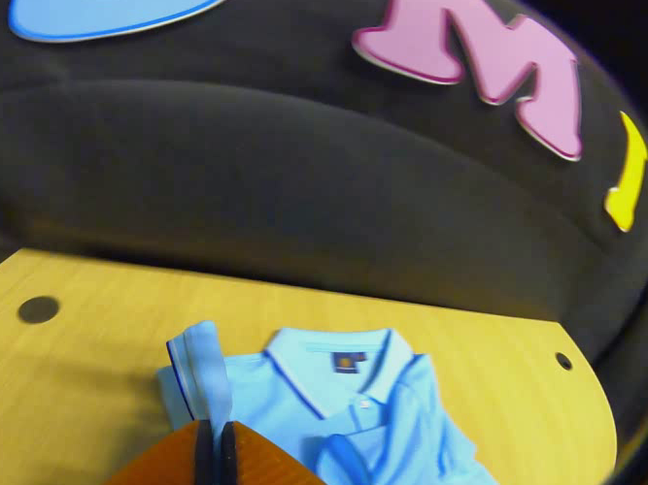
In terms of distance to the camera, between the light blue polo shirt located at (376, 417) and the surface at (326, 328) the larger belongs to the surface at (326, 328).
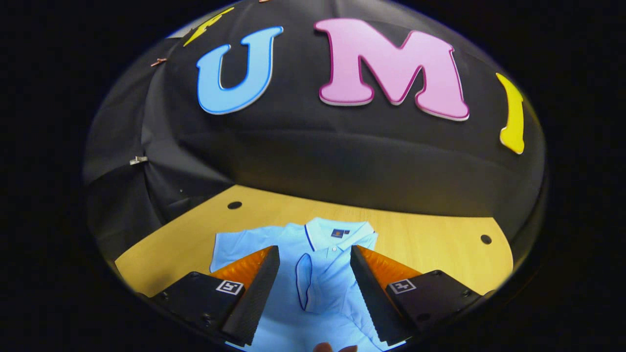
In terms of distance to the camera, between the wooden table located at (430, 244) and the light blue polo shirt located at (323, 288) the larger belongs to the wooden table.
